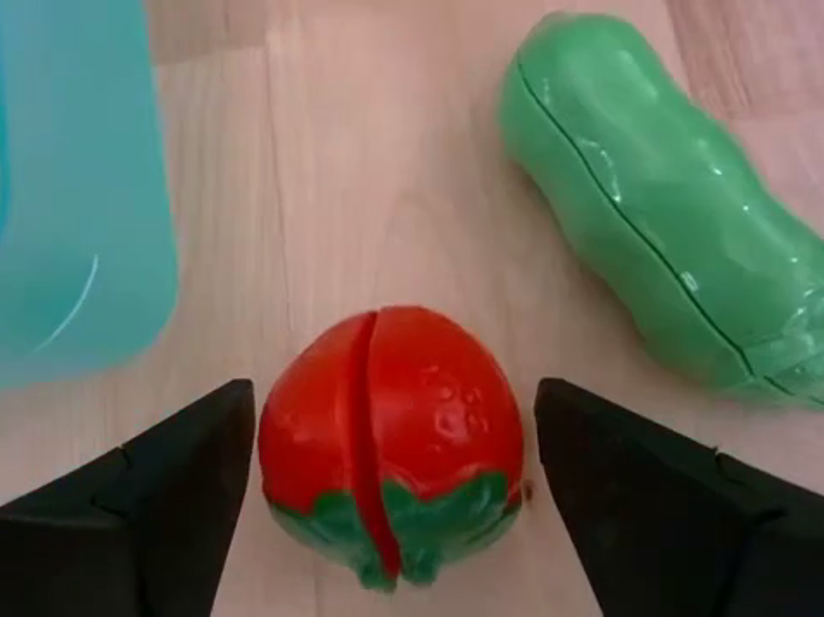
Q1. To separate the pea pod at (674, 209) from the strawberry at (392, 443) by inserting the gripper between them, on which side of the pea pod at (674, 209) does it enter in the image, left or right?
A1. left

Q2. A gripper sweeps horizontally across the image from the left edge to the right edge. Which does it pass first, the strawberry at (392, 443) or the pea pod at (674, 209)?
A2. the strawberry

